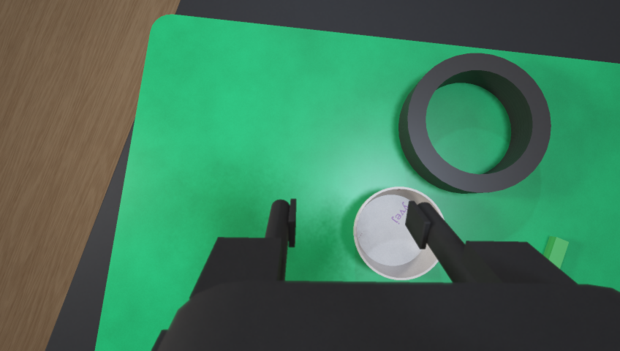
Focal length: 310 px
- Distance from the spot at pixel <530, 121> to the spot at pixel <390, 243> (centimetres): 13.3
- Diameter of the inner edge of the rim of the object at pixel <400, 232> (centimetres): 6.1
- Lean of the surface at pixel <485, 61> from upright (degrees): 90
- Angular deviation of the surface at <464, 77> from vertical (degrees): 0
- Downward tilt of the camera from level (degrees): 85
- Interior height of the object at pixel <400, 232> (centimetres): 2.3
